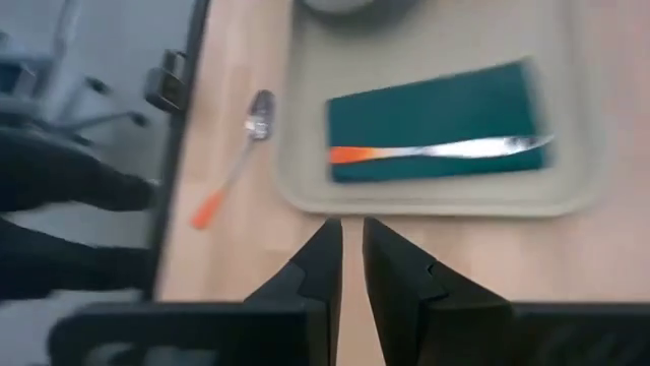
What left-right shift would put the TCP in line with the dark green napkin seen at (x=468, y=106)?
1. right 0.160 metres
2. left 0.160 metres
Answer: 1
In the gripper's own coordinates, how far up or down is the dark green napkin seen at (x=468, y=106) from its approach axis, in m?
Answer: up 0.003 metres
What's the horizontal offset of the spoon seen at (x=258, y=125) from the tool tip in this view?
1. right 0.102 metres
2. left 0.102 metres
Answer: 2
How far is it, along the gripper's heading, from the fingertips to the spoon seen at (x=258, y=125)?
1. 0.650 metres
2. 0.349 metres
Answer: 2
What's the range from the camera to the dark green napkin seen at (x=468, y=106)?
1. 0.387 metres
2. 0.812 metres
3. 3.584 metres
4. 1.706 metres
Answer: 1
